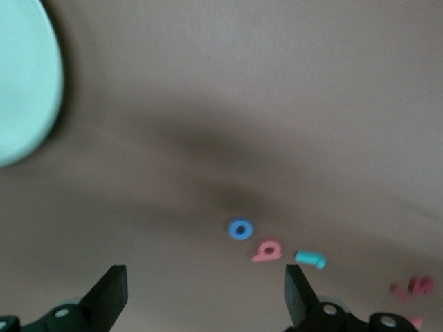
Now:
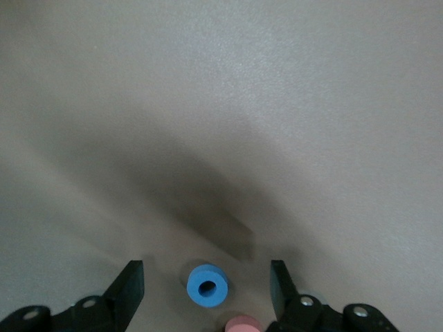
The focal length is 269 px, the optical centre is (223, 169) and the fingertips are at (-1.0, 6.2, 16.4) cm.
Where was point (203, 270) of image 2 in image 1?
[237, 221]
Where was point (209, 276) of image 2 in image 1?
[241, 223]
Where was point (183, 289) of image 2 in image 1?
[225, 233]
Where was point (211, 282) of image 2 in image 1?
[242, 226]
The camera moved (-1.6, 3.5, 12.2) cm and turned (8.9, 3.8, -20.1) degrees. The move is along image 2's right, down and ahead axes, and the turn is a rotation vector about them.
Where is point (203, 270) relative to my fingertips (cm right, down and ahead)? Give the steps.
Same point in image 1: (237, 221)
Lens distortion: small, but there's too little parallax to triangulate reliably
Depth by eye ~ 16.1 cm
Right of the camera = (x - centre x) * depth / focal length = (203 - 223) * 16.1 / 269 = -1.2 cm
Down from the camera = (y - centre y) * depth / focal length = (270 - 169) * 16.1 / 269 = 6.0 cm
From the fingertips = (right, down, depth) - fingertips = (-1.2, 6.0, 16.1) - (-1.0, 6.2, 16.4) = (-0.2, -0.2, -0.3) cm
Between the fingers? yes
